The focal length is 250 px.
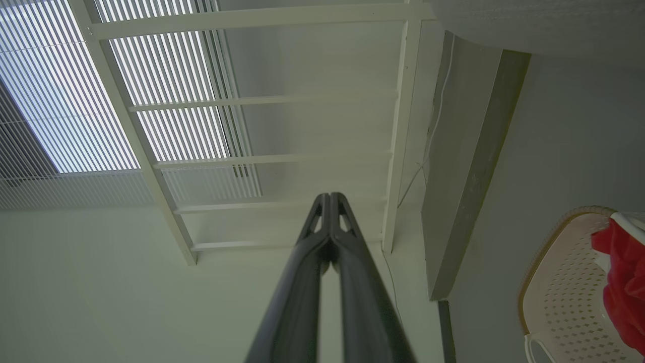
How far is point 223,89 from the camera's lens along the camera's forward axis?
0.797 m

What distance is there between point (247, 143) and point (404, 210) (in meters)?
0.719

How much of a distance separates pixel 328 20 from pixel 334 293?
936 mm

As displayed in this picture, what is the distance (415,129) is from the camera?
102.6 cm

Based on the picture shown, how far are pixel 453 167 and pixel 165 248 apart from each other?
120.7cm

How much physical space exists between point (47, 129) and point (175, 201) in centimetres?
65.6

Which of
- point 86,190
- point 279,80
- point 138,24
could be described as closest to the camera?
point 138,24

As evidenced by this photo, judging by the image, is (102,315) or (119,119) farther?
(102,315)

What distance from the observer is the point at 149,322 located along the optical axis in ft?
3.266

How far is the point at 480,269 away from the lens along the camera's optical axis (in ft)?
2.565

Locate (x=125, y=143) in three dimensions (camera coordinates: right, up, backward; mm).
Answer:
(-860, 158, -1049)

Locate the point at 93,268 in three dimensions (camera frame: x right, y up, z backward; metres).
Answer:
(-1.025, -0.395, -1.060)

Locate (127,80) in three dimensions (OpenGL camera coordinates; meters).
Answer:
(-0.615, 0.313, -0.753)

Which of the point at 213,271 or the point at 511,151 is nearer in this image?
the point at 511,151

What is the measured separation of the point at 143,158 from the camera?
808mm

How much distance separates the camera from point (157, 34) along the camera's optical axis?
642 mm

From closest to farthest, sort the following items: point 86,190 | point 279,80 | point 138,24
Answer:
point 138,24, point 279,80, point 86,190

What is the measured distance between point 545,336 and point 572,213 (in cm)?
23.9

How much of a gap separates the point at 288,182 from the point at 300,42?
0.570 m

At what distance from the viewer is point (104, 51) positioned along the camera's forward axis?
64.9 centimetres

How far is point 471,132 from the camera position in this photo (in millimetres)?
683

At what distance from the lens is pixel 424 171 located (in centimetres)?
106.4

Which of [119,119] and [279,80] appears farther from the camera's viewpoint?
[279,80]
